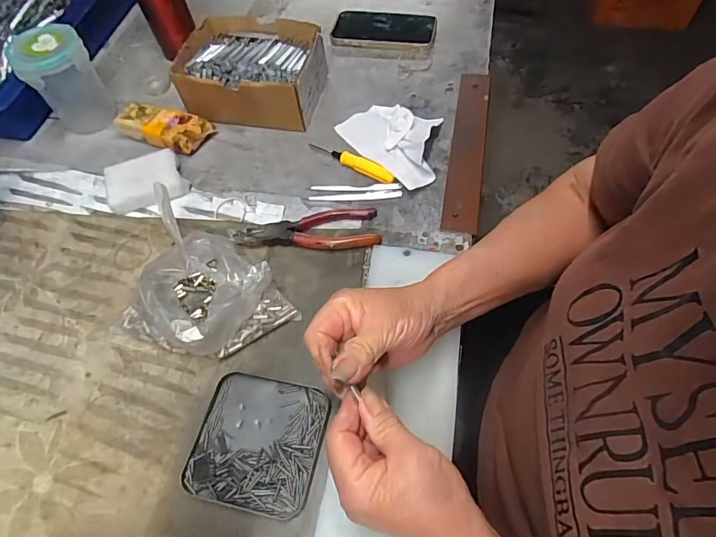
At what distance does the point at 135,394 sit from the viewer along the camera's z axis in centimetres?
41.2

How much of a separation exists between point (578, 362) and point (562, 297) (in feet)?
0.162

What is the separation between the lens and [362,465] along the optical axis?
27.1 cm

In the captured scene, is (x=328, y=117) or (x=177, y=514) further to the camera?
(x=328, y=117)

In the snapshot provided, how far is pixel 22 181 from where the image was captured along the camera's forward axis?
554 mm

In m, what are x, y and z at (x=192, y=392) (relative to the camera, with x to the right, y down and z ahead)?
(-0.145, 0.109, 0.407)

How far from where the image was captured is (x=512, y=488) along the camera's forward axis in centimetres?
33.6

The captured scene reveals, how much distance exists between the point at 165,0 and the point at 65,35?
0.131 m

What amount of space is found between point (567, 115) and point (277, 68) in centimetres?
108.7

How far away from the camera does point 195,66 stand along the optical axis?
557 millimetres

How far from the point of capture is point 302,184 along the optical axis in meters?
0.525

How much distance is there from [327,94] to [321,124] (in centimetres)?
5.3

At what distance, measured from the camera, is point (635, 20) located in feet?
4.561

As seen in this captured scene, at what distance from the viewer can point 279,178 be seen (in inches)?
21.13

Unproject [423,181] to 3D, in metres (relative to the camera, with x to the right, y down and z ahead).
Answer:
(0.073, -0.096, 0.502)

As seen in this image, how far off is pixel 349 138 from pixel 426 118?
3.98 inches

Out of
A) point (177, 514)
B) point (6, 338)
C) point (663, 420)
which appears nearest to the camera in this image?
point (663, 420)

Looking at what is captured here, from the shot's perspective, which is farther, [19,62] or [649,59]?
[649,59]

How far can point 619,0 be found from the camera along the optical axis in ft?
4.519

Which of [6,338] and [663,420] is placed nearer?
[663,420]

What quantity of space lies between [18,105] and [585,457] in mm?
659

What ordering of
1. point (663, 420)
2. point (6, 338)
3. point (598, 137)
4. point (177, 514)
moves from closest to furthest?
point (663, 420)
point (177, 514)
point (6, 338)
point (598, 137)

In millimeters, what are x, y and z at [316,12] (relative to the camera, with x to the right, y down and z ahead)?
(-63, -398, 717)
